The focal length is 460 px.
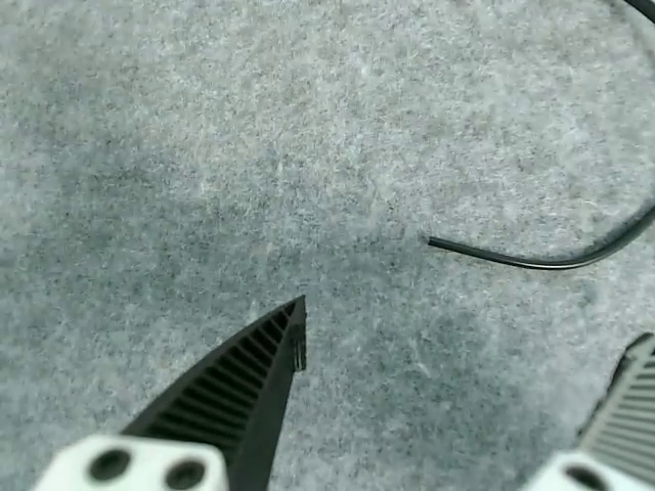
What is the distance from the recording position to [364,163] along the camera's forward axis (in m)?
0.18

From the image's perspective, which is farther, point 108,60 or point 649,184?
point 108,60

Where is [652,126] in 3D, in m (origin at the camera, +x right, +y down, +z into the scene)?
(0.122, -0.045, 0.174)

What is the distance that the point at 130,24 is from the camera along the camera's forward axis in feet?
0.64

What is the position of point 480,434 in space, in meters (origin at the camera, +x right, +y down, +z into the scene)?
(0.054, 0.066, 0.163)

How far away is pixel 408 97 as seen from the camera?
0.18m

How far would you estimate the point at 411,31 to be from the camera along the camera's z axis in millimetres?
186

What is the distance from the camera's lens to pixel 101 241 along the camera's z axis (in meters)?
0.18

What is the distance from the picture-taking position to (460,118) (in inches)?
7.06

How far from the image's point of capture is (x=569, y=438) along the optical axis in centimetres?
16.1

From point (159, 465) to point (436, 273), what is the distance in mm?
123

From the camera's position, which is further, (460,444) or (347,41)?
(347,41)

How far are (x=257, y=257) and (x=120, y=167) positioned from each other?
0.07 meters

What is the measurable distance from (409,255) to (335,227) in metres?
0.03

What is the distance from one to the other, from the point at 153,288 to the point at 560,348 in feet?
0.50

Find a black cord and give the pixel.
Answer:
[542,263]

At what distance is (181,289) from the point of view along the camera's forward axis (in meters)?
0.18
